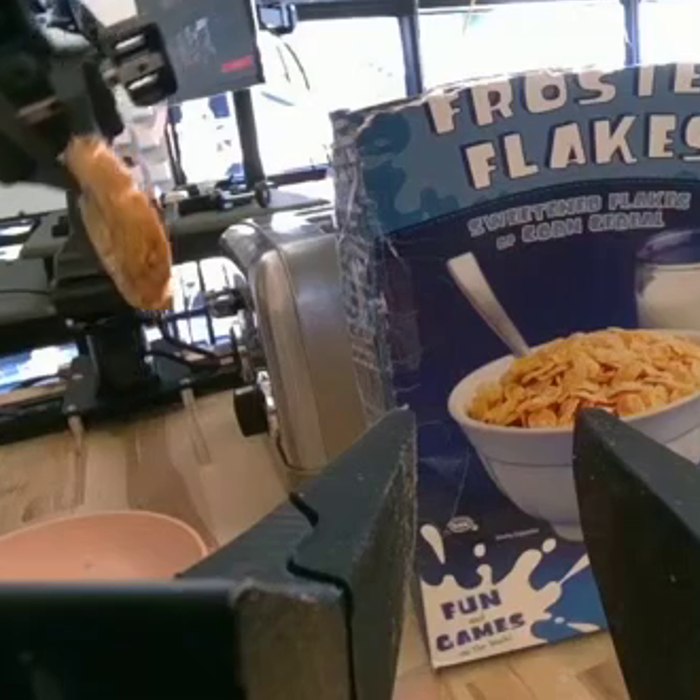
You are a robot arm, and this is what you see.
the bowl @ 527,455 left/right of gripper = Right.
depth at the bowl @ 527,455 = 29.6 cm.
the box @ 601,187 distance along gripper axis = 18.2 cm.
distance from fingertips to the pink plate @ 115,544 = 40.1 cm.
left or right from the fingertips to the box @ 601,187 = Right.
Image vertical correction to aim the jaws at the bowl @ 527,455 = Down.
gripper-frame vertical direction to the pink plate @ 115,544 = Down.
